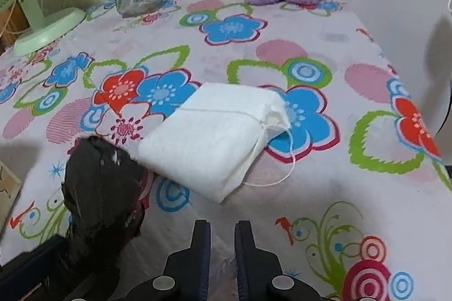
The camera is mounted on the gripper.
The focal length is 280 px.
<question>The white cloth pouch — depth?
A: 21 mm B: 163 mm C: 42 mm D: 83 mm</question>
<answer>B</answer>
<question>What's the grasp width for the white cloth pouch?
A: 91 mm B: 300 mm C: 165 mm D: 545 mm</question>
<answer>A</answer>
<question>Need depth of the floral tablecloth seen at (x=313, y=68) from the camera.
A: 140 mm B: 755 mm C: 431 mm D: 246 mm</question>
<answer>D</answer>
